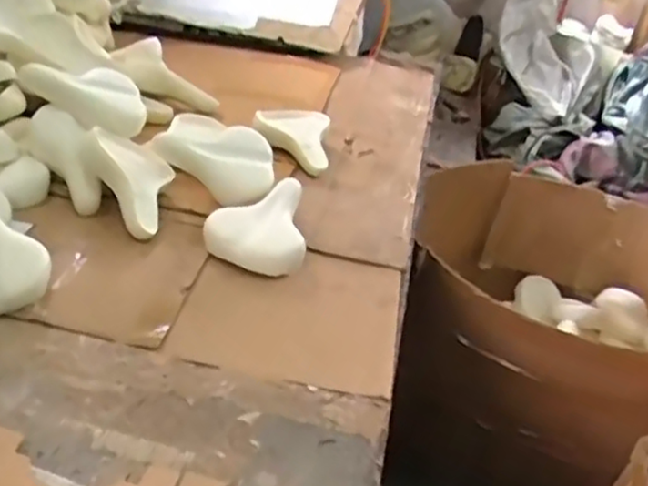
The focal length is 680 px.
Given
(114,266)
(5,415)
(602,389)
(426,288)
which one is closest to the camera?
(5,415)

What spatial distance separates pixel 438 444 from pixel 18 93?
1260 millimetres

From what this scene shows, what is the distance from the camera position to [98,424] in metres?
0.90

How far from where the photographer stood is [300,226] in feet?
4.53

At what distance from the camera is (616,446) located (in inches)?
56.69

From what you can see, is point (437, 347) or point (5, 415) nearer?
point (5, 415)

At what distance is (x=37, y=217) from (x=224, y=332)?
0.48 m

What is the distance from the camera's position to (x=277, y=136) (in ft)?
5.47

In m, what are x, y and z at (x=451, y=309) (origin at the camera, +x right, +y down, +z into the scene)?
(0.279, 0.146, 1.493)

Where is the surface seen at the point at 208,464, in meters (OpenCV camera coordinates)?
(-0.145, 0.280, 0.851)

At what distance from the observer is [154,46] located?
1.83 m

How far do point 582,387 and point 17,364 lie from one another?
1.07 m

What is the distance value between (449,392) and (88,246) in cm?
85.6

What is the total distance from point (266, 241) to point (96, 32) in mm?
1137

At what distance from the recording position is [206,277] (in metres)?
1.21

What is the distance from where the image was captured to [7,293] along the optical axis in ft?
3.47

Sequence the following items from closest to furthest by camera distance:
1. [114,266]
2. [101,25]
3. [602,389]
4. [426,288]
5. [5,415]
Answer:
[5,415] → [114,266] → [602,389] → [426,288] → [101,25]

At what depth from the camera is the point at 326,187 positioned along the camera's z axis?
1.62m

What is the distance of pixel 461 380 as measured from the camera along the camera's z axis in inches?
60.28

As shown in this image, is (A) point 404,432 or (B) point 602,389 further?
(A) point 404,432

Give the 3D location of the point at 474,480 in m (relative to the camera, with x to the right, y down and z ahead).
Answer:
(0.347, 0.549, 1.574)

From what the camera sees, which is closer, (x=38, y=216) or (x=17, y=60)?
(x=38, y=216)

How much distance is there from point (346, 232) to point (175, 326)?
454mm
